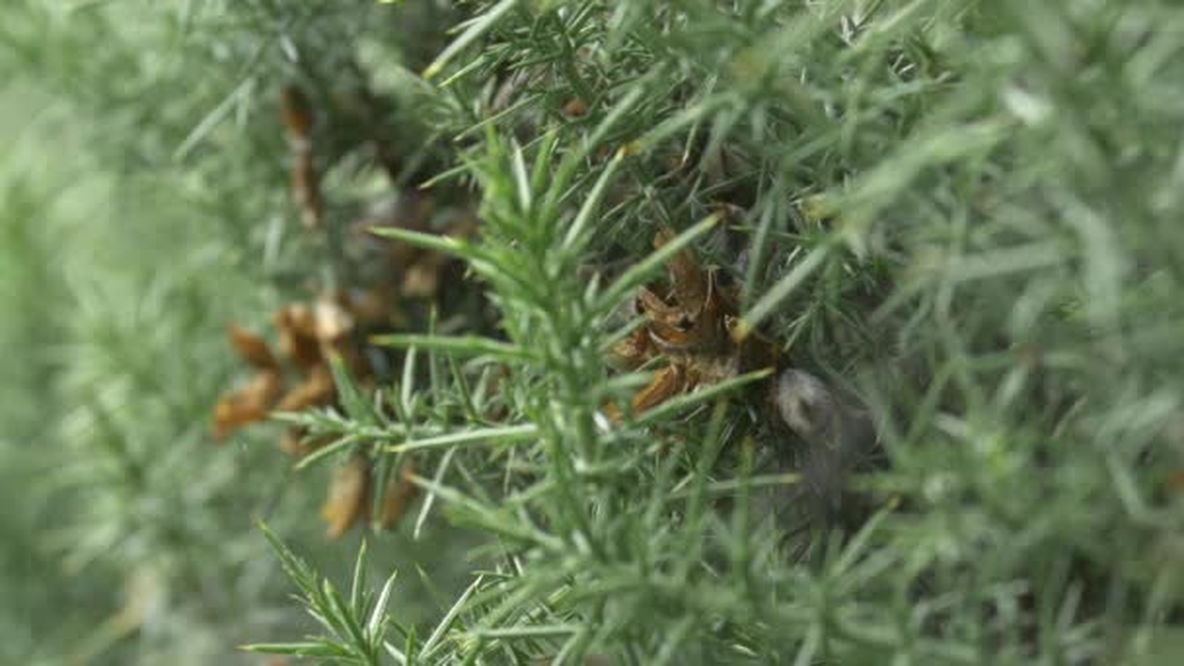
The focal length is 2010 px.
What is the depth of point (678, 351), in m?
0.286
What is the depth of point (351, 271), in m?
0.381
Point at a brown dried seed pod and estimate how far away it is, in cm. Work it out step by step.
Location: (347, 497)
Edges: (332, 538), (361, 458)
Apparent span = √((361 − 332)² + (538 − 458)²) = 85 px
Actual span ≈ 1.5 cm
Distance = focal length × actual span / apparent span = 2010 × 1.5 / 85 = 35.5 cm
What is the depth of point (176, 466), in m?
0.432
